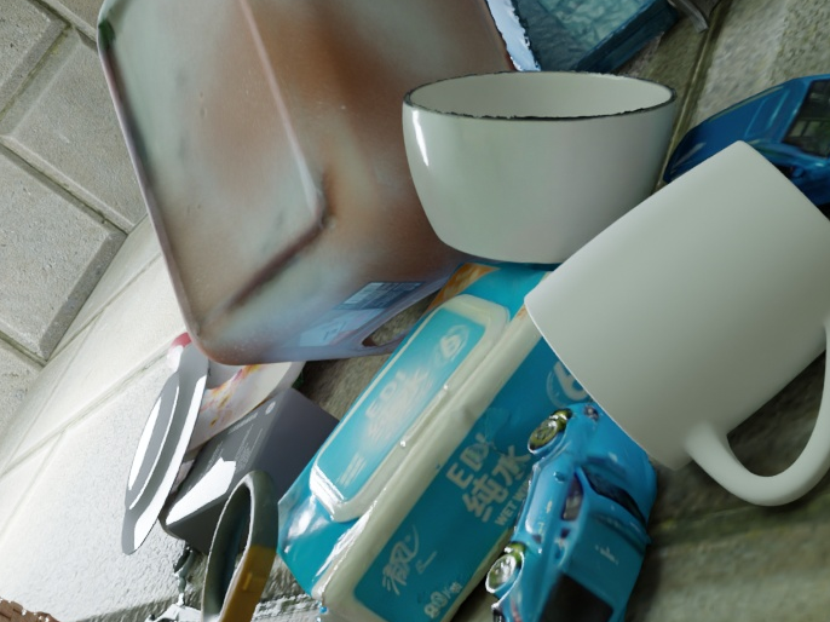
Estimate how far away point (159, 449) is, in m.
0.861
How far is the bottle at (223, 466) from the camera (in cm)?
76.5
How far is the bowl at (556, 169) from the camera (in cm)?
49.2
